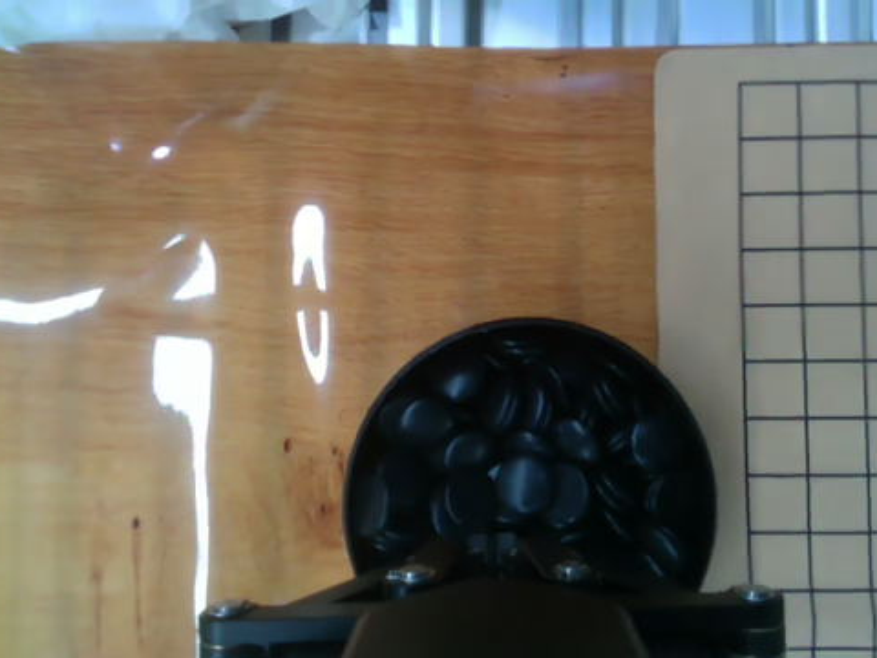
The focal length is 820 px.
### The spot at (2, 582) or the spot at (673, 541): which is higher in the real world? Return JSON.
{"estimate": "spot at (673, 541)"}

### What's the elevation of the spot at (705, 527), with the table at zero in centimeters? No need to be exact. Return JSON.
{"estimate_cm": 4}

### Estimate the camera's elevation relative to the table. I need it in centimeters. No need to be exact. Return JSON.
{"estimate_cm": 33}

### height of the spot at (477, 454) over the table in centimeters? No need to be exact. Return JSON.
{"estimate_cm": 4}

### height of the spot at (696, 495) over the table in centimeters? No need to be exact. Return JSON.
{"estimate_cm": 4}

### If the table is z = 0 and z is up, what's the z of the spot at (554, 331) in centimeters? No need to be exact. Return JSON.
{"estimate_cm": 4}

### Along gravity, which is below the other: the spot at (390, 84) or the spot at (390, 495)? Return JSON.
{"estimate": "spot at (390, 84)"}

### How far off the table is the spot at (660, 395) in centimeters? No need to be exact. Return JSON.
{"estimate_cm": 4}

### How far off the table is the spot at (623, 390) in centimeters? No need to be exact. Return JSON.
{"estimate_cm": 3}

